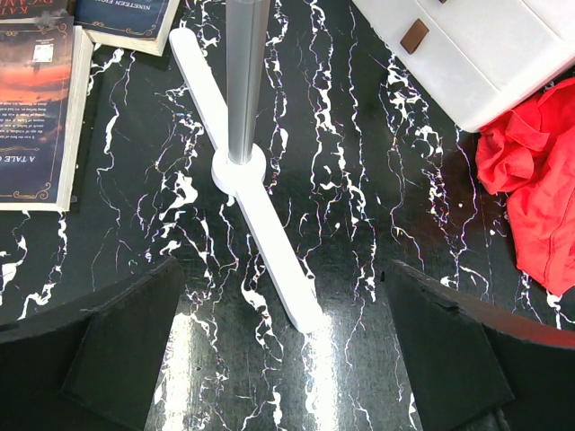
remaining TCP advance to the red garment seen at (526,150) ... 23.4 cm
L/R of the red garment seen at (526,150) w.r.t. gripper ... right
